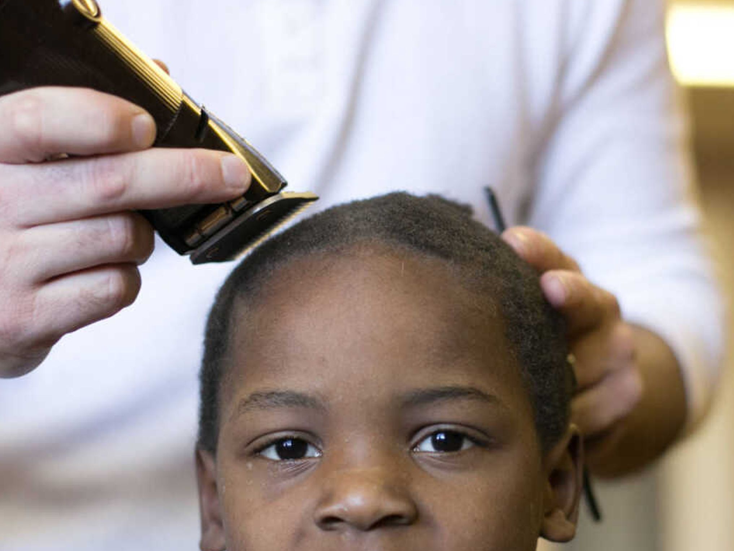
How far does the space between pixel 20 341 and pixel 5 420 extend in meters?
0.34

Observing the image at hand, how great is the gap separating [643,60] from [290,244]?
24.4 inches

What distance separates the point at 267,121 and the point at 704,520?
477cm

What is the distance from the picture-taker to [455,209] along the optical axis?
1068mm

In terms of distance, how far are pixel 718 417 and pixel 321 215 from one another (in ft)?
15.7

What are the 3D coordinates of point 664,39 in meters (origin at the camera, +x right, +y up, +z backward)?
(0.34, 0.27, -1.51)

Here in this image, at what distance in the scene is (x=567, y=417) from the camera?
1045 mm

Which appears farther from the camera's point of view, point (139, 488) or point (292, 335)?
point (139, 488)

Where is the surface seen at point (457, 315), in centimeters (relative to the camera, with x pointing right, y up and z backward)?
(7, -3, -96)

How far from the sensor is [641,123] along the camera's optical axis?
4.71ft

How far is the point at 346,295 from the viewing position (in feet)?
3.12

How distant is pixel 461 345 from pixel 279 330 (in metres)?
0.13

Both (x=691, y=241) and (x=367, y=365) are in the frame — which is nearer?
(x=367, y=365)

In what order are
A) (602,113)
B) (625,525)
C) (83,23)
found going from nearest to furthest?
(83,23) < (602,113) < (625,525)

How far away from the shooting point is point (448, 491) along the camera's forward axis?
0.91 metres

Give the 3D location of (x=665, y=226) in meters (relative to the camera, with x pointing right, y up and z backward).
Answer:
(0.33, 0.05, -1.43)

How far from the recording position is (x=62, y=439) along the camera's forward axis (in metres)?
1.20

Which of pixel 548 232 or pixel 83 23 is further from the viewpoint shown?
pixel 548 232

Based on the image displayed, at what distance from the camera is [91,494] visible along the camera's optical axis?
3.96ft

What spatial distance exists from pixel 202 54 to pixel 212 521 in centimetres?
43

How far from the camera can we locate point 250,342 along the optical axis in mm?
983

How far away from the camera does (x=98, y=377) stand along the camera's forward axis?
1.18m

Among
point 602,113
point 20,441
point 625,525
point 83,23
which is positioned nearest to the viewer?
point 83,23
